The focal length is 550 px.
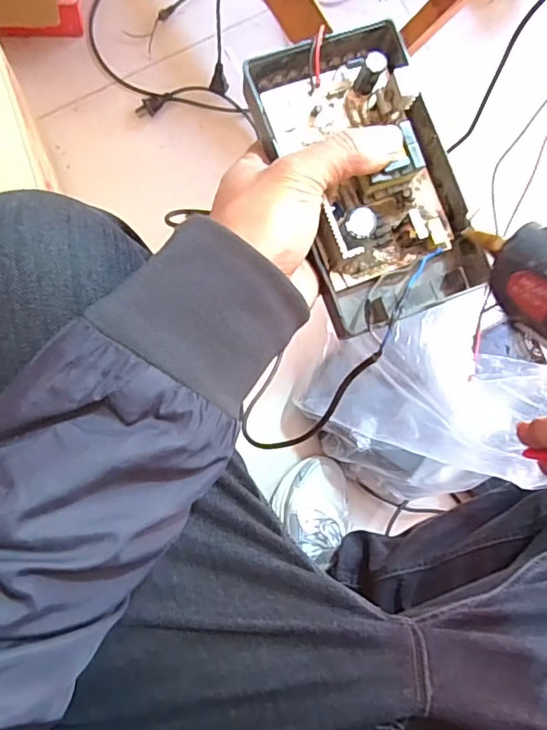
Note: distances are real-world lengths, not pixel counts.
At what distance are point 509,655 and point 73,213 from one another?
0.400 meters

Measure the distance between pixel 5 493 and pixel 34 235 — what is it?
127 millimetres

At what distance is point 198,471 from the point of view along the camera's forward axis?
0.849 ft

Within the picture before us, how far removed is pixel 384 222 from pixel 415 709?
0.303m

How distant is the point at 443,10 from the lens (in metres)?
0.639

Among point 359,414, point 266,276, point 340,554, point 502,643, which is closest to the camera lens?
point 266,276

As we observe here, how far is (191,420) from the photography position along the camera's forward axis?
248 mm

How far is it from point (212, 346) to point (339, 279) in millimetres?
103

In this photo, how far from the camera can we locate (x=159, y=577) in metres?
0.315

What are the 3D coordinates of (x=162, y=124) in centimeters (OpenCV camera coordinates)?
(-15.8, -34.1, 78.5)

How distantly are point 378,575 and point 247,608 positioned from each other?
30.4cm

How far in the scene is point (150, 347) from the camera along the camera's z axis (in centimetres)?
24.6

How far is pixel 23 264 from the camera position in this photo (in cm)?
26.9

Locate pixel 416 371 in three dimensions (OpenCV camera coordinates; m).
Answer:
(0.156, 0.007, 0.606)

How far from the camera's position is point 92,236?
0.937 feet

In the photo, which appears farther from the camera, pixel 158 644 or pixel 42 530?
pixel 158 644

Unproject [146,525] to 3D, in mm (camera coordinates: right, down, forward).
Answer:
(-56, 70, 241)

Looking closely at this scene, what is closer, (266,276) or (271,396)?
(266,276)

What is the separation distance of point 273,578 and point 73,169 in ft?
2.141

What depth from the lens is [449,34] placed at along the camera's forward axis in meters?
0.902

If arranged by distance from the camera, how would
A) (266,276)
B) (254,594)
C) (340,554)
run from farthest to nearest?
(340,554) > (254,594) > (266,276)

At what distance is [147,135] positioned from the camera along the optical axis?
2.575 feet

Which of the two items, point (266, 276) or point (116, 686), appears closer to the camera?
point (266, 276)
